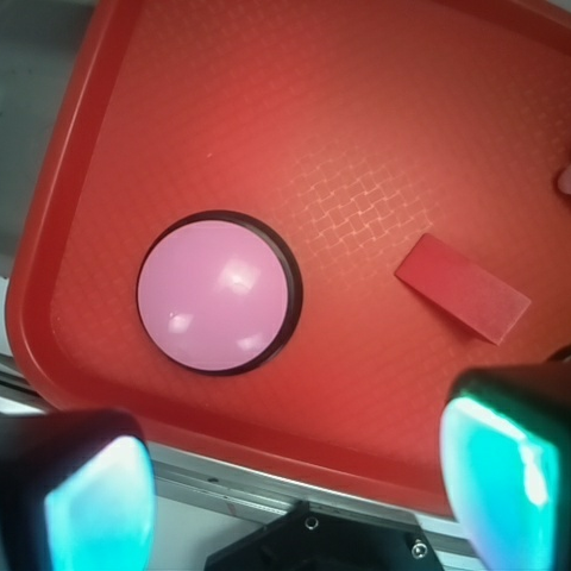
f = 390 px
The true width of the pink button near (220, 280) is 7.6 cm.
